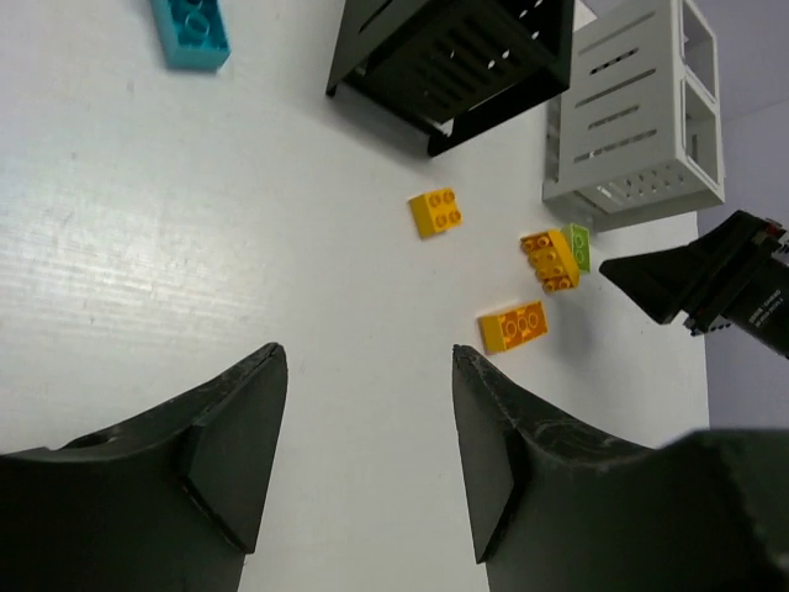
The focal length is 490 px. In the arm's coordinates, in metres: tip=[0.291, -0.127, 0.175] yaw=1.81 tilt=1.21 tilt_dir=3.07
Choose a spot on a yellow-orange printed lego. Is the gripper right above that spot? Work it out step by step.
Yellow-orange printed lego: at (511, 327)
Where the gripper would land: (197, 376)
Gap right in the image ~ 0.250 m
Gap up in the image ~ 0.050 m
Image right, in the arm's axes = (cos(yaw), sin(yaw)) = (cos(1.81), sin(1.81)) = (-0.237, 0.972)
Image up, in the arm's axes = (-sin(yaw), cos(yaw)) = (-0.972, -0.237)
Move = gap right * image right + gap up * image up = 0.250 * (-0.237, 0.972) + 0.050 * (-0.972, -0.237) = (-0.108, 0.231) m
Goal = tip + move = (0.291, -0.127) + (-0.108, 0.231) = (0.183, 0.104) m
Distance to move = sqrt((-0.108)**2 + 0.231**2) = 0.255 m
Lined up (within 0.02 m)? 0.255 >= 0.02, so no
